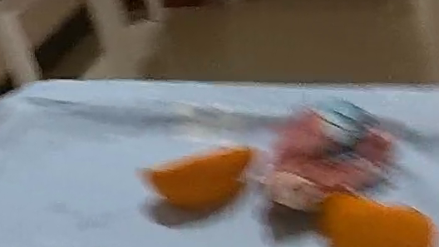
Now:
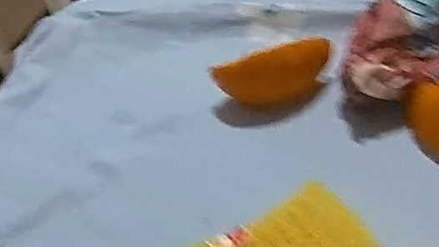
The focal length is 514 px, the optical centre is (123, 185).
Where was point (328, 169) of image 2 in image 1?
out of view
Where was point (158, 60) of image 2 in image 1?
[100, 153]
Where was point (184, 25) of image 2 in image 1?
[127, 119]
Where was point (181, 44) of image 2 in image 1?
[123, 138]
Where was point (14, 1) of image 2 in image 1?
out of view
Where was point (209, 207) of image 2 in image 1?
out of view
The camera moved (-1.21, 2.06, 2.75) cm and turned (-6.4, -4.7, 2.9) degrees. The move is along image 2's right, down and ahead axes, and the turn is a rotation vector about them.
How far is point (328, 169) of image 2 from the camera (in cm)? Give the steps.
In image 1: out of view, so can't triangulate
Depth ≈ 23.1 cm
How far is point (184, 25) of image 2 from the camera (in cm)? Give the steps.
In image 1: (127, 119)
Lens distortion: too large to triangulate
Depth ≈ 35.3 cm
